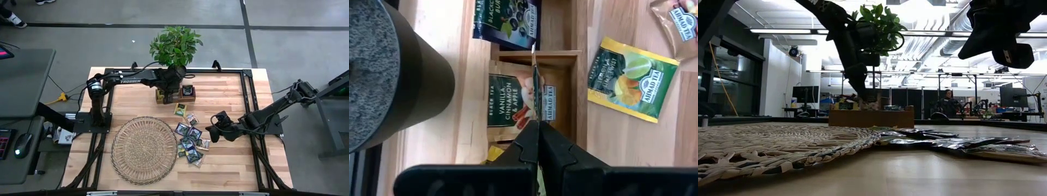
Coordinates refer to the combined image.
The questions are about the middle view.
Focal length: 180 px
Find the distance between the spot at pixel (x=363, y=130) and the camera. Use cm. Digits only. 12.1
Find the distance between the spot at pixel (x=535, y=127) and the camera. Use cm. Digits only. 9.3
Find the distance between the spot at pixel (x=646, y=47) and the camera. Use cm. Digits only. 17.7
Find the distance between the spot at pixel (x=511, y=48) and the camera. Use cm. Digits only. 15.2
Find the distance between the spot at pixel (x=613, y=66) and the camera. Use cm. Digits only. 17.6
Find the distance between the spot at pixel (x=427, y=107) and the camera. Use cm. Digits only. 15.3
